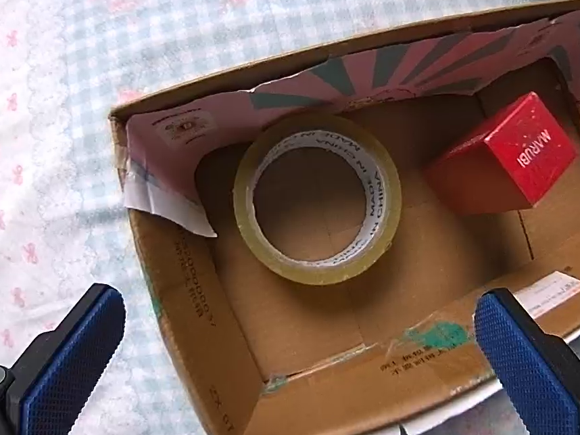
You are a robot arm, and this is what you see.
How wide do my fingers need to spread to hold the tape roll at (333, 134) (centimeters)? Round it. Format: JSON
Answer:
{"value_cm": 10}
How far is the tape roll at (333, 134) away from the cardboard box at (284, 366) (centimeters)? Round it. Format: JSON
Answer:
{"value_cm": 17}
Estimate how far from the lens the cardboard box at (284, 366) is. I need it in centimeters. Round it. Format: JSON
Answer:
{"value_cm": 28}
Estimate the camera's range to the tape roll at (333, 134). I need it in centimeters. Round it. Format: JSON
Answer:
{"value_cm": 25}
